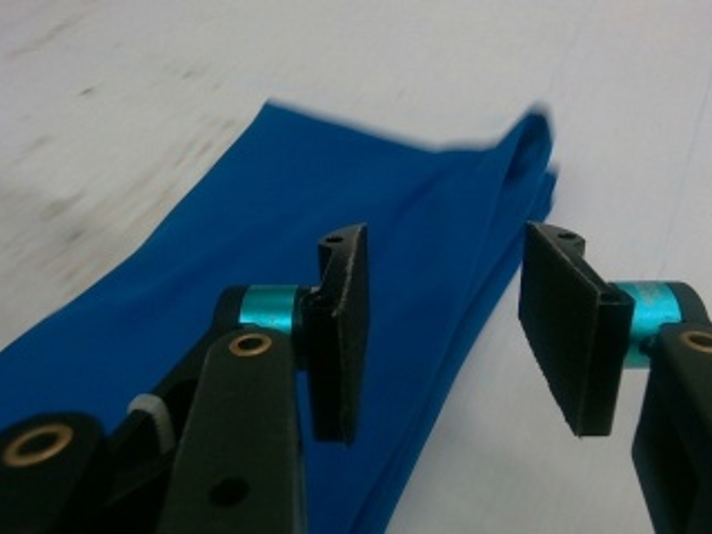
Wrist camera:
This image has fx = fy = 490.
Seen from the camera, of the surface at (x=466, y=345) and the cloth at (x=261, y=256) the further one is the cloth at (x=261, y=256).
The estimated distance from the surface at (x=16, y=38) to the cloth at (x=261, y=256) is 37.9 cm.
The surface at (x=94, y=263) lies at a distance from the surface at (x=466, y=345) of about 18.2 cm.
Along the optical axis, the surface at (x=101, y=392) lies beyond the surface at (x=354, y=479) by 4.4 cm.
